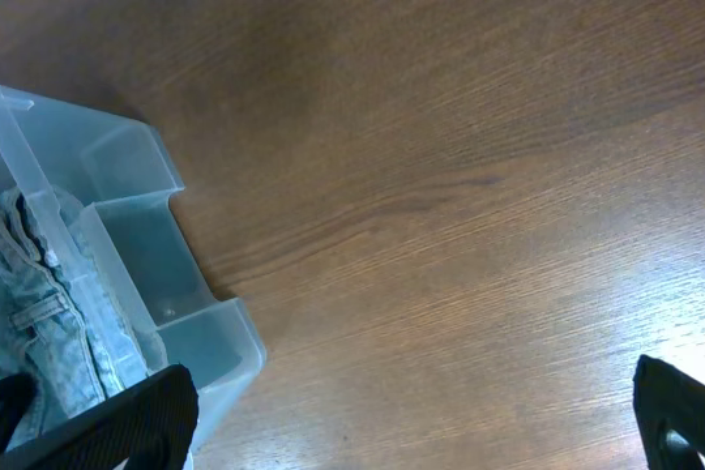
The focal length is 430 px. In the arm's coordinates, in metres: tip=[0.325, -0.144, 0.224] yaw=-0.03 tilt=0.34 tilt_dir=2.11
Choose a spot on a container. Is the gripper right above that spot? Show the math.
Container: at (77, 149)
Where the gripper would land: (456, 236)
Offset right in the picture: about -0.317 m
Offset up in the picture: about 0.065 m
Picture right, in the arm's axes = (cos(yaw), sin(yaw)) = (cos(-0.03), sin(-0.03)) = (1.000, -0.030)
Picture up, in the arm's axes = (-sin(yaw), cos(yaw)) = (0.030, 1.000)
Move = offset right * picture right + offset up * picture up = -0.317 * (1.000, -0.030) + 0.065 * (0.030, 1.000) = (-0.315, 0.075) m
Target = tip + move = (0.325, -0.144) + (-0.315, 0.075) = (0.010, -0.069) m
Length of the move = sqrt((-0.315)^2 + 0.075^2) = 0.324 m
Lined up (within 0.02 m)? 0.324 >= 0.02, so no
